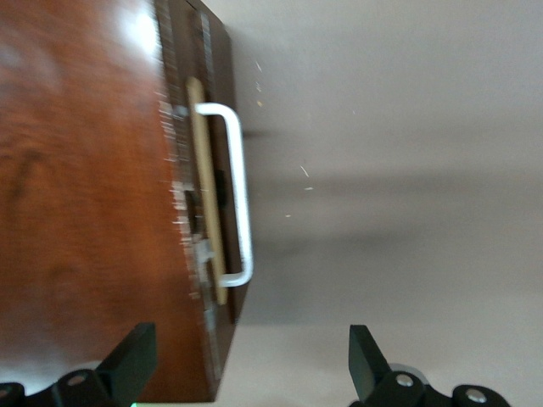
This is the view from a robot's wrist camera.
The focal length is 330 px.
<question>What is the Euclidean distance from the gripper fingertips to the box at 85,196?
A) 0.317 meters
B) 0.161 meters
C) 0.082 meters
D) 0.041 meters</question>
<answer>B)</answer>
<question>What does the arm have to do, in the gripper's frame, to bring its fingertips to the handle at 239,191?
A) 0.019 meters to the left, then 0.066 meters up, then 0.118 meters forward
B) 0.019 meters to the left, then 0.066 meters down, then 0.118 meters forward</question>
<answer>A)</answer>
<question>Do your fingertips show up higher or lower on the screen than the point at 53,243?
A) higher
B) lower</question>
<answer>B)</answer>
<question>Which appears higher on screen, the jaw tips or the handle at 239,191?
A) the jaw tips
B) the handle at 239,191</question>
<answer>B)</answer>
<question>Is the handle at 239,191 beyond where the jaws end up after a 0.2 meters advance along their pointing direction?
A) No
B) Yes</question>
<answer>A)</answer>
